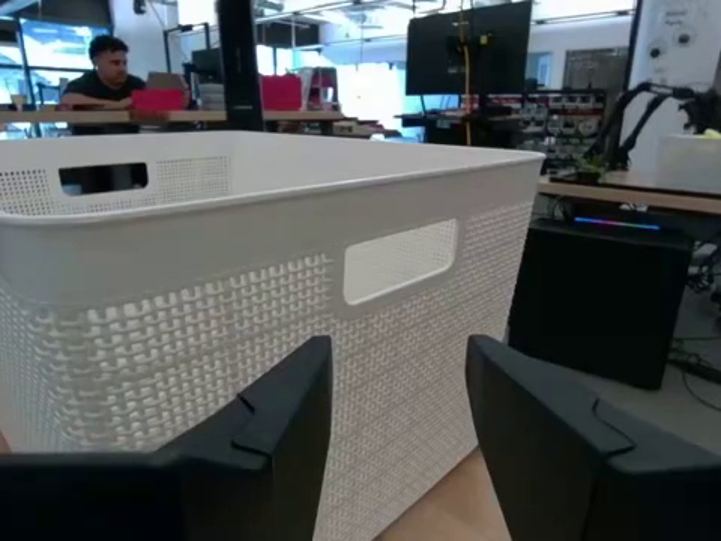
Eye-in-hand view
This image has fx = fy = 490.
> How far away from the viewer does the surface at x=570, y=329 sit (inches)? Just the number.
78.9
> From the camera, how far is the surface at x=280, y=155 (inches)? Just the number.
18.8
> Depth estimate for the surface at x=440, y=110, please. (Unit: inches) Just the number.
96.7
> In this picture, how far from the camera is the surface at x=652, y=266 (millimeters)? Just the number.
1838
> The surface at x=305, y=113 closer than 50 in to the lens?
no
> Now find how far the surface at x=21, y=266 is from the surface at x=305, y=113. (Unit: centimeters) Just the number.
297.8
